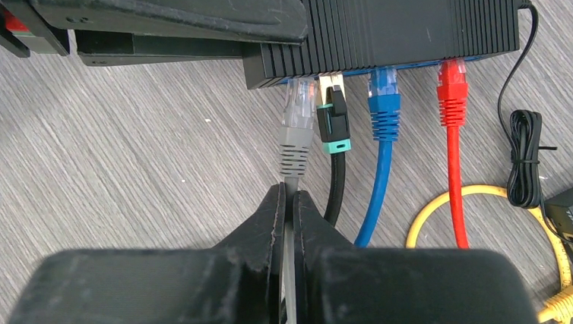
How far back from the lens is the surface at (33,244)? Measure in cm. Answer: 23.8 cm
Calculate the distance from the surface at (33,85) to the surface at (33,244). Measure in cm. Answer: 11.5 cm
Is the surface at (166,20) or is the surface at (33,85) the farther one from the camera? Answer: The surface at (33,85)
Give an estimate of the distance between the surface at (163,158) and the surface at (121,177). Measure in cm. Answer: 3.3 cm
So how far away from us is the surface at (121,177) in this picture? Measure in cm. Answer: 23.5 cm
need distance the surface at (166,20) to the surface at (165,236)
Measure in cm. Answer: 17.4 cm
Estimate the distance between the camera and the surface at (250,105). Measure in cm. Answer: 23.0 cm
